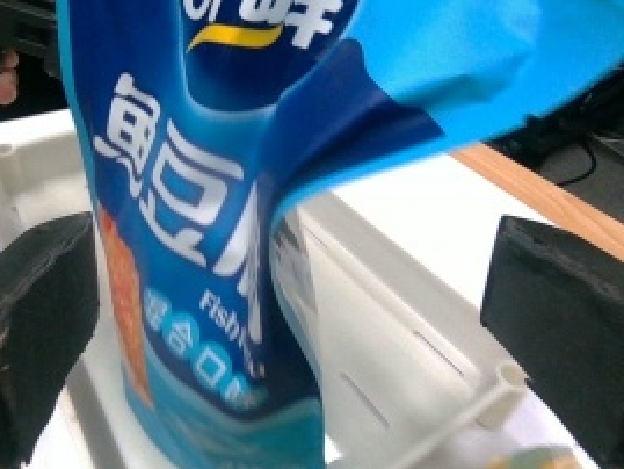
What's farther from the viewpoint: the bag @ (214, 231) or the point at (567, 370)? The bag @ (214, 231), it's more distant.
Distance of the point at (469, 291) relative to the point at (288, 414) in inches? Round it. It's about 8 inches.
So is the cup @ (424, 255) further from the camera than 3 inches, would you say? I don't see any cup in this image.
